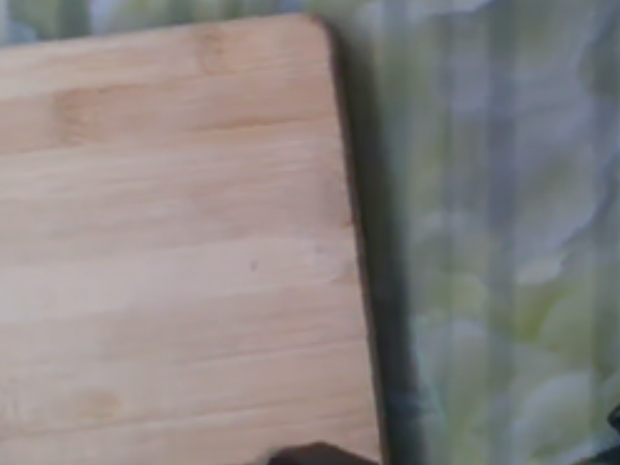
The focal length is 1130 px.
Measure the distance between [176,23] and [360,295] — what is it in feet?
0.404

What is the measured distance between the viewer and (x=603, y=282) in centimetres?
41.9

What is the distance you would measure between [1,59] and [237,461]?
6.57 inches

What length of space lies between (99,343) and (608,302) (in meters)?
0.186

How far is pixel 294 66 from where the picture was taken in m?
0.414

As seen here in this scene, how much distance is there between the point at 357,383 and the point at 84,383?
97mm

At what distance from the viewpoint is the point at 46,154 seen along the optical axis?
42.9 centimetres

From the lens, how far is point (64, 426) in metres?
0.435

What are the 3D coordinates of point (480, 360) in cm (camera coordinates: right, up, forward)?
(6.4, -4.9, 42.9)

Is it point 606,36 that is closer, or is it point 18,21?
point 606,36

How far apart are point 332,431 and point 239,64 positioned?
0.137 meters

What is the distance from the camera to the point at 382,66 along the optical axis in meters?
0.425

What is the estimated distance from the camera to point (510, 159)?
421 mm

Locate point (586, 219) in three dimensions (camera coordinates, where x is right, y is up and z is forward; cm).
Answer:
(10.3, 0.4, 41.8)

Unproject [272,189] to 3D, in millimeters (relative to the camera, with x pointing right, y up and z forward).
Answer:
(-13, 16, 418)

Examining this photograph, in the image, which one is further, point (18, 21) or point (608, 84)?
point (18, 21)

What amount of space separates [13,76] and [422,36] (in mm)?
147

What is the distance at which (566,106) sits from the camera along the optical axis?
416 millimetres

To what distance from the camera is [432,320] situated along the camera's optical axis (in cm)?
43.0

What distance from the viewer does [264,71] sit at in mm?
416
